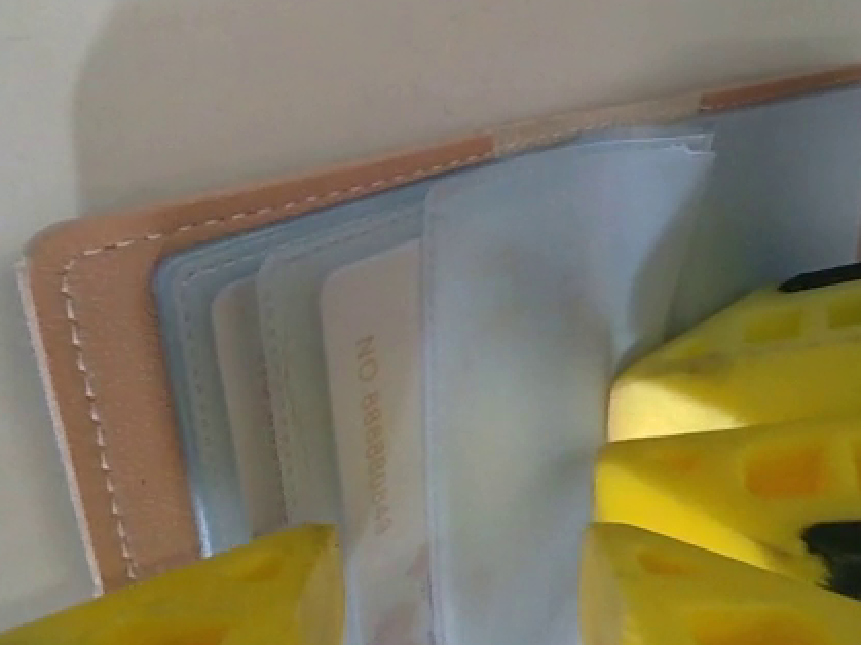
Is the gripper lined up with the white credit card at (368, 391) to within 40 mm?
yes
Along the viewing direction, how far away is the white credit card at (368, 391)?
102 mm
